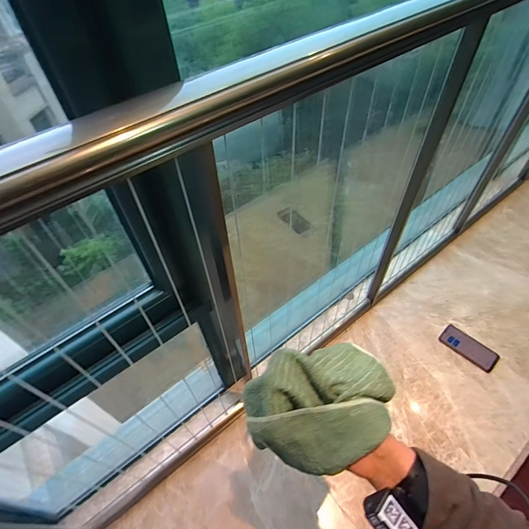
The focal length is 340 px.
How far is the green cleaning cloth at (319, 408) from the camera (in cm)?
41.4
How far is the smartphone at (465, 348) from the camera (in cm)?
107.0
